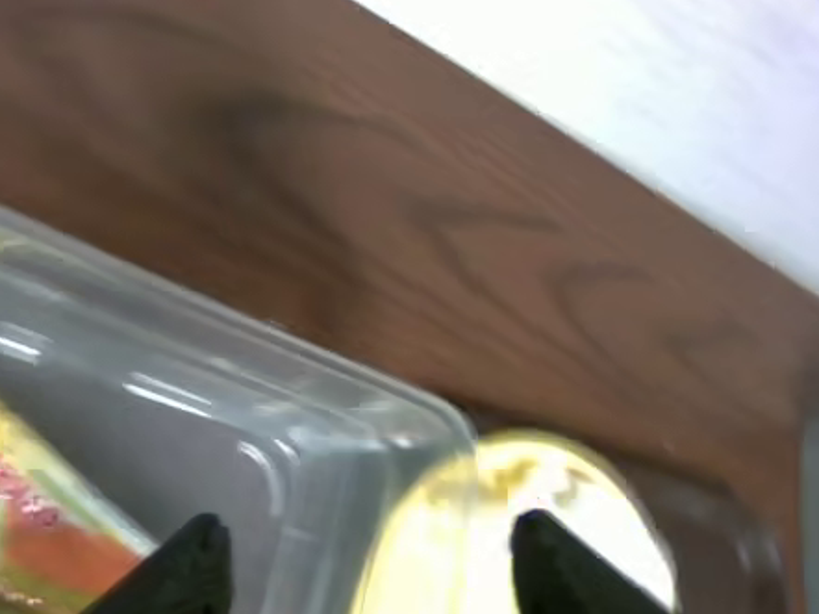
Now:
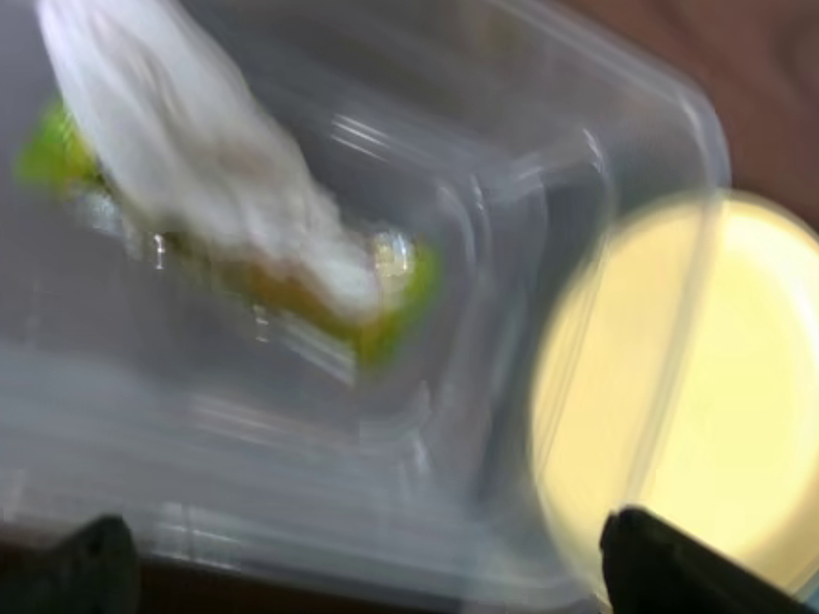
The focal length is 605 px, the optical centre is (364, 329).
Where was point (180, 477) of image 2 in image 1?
out of view
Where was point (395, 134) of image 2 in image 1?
[200, 394]
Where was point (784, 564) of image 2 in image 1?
out of view
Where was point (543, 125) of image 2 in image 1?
[348, 375]
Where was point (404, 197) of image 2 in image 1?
[210, 456]
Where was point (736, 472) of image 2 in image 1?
out of view
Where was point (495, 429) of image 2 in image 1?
out of view
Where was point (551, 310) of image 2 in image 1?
[360, 560]
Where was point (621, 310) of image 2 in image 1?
[432, 548]
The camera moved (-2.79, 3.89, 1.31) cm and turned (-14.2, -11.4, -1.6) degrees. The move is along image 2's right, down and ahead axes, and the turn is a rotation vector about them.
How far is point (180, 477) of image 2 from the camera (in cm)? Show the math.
In image 1: out of view, so can't triangulate
Depth by eye ≈ 21.5 cm
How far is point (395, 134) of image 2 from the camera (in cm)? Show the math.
In image 1: (200, 394)
Lens distortion: small
With the camera's turn undone = (200, 394) rotated by (14.2, 11.4, 1.6) degrees = (325, 240)
Disparity in y = 240 - 134 = 106 px
Pixels from centre = 240 - 329 = -89 px
Depth = (focal length · move down - pixels from centre · move ahead) / disparity = (605 · 3.89 - (-89) · 1.31) / 106 = (2353.45 - (-116.59)) / 106 = 2470.04 / 106 = 23.3 cm
